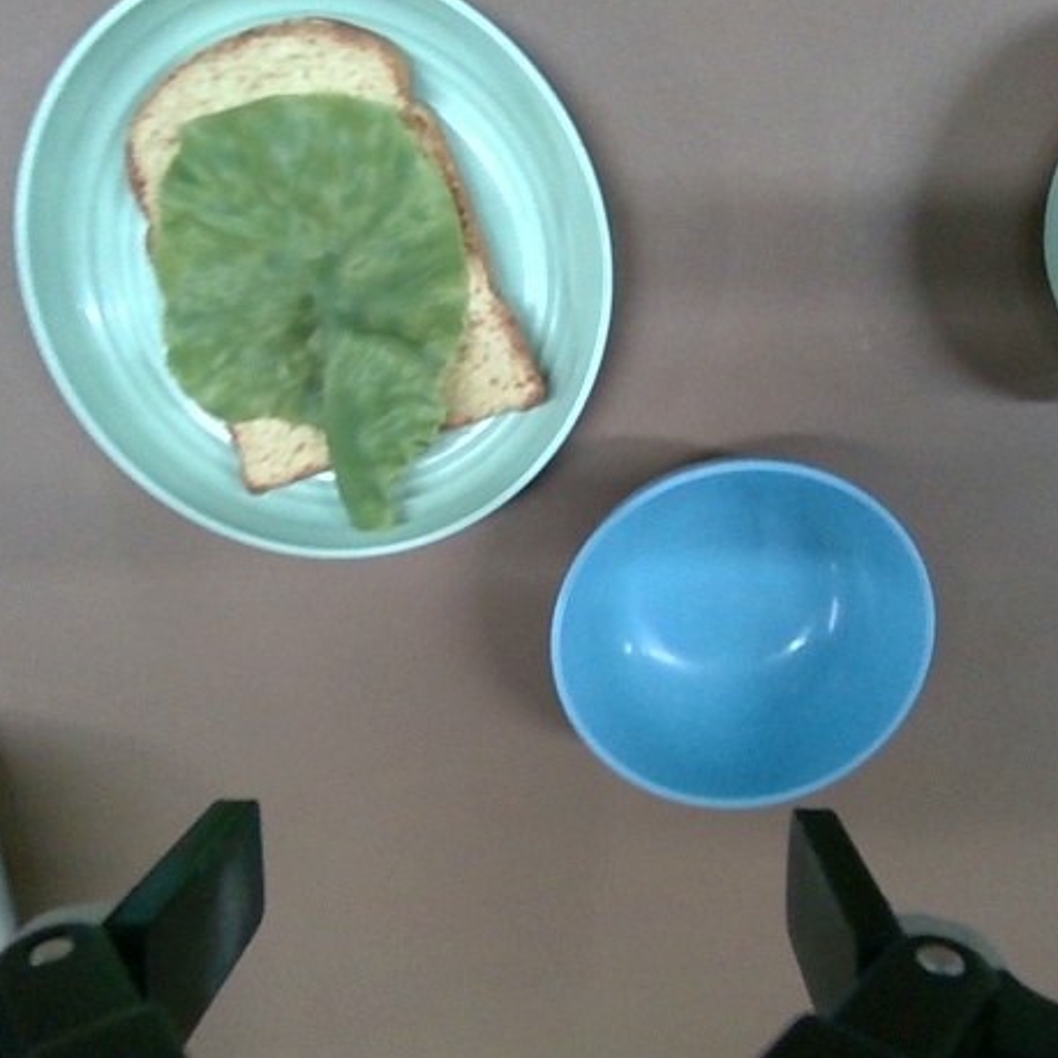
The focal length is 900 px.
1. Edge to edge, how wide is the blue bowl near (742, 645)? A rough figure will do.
134 mm
